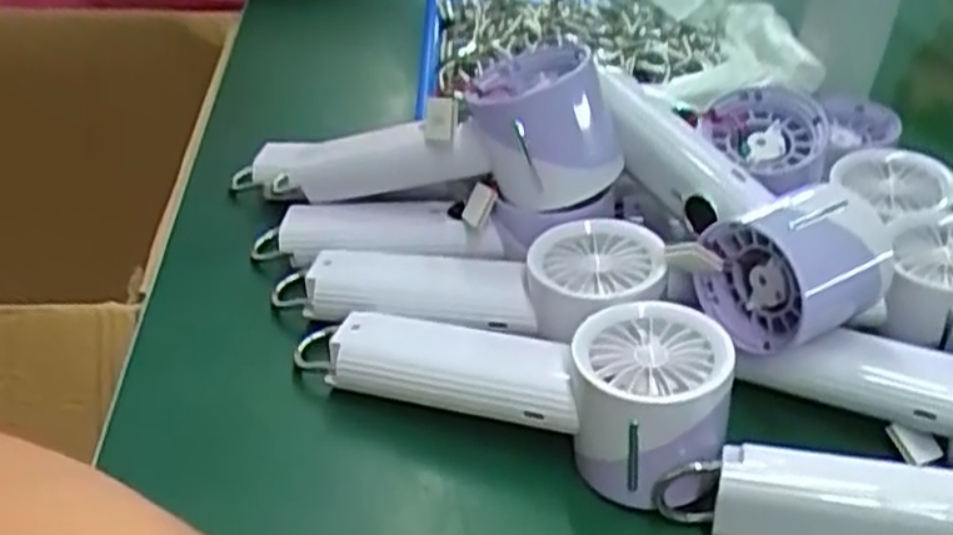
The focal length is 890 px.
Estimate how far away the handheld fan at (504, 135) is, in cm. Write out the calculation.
Endpoints: (236, 188), (597, 69)
Real size: about 20.2 cm
Size in the image = sqrt((597 - 236)^2 + (188 - 69)^2) = 380 px
Distance = focal length * real size / size in the image = 890 * 20.2 / 380 = 47.3 cm
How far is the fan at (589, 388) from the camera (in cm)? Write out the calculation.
Endpoints: (356, 312), (717, 459)
Real size: about 17.1 cm
Size in the image = sqrt((717 - 356)^2 + (459 - 312)^2) = 390 px
Distance = focal length * real size / size in the image = 890 * 17.1 / 390 = 39.0 cm
